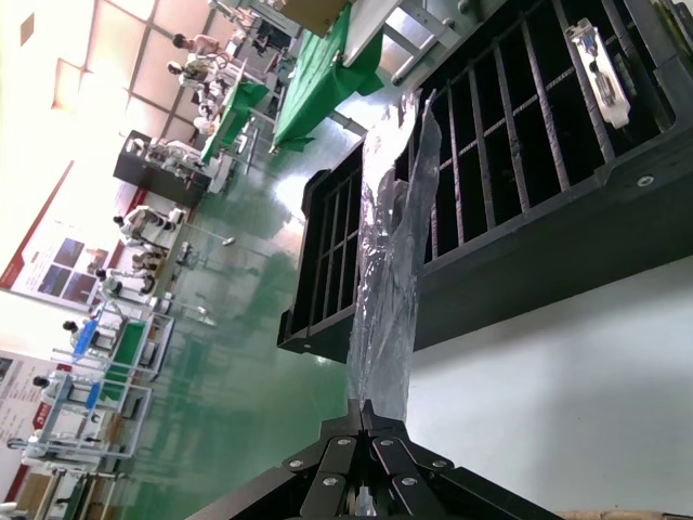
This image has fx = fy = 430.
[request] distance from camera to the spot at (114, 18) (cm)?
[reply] 668.9 centimetres or so.
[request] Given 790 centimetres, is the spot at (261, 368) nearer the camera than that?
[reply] yes
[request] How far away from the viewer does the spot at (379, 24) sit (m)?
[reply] I'd estimate 1.475 metres.
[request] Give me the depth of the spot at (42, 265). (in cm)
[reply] Roughly 674.6 centimetres from the viewpoint.
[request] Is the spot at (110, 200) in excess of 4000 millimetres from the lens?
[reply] yes
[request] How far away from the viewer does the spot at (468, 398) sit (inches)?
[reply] Looks like 20.5 inches.
